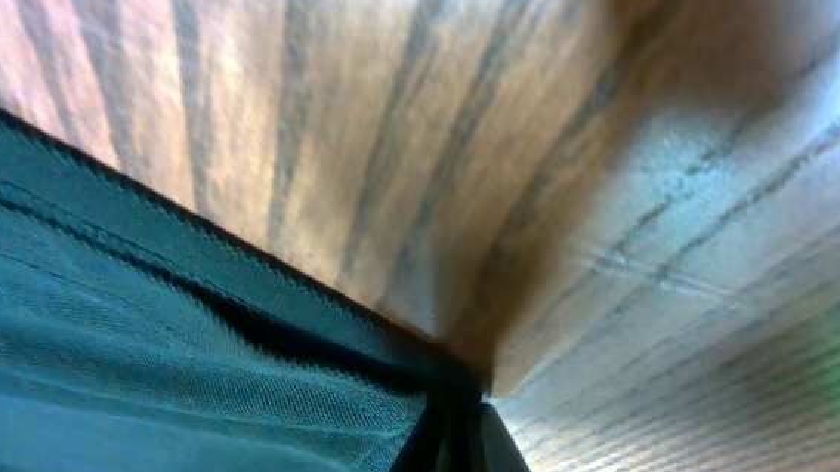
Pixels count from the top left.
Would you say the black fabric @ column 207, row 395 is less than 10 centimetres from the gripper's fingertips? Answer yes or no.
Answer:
Yes
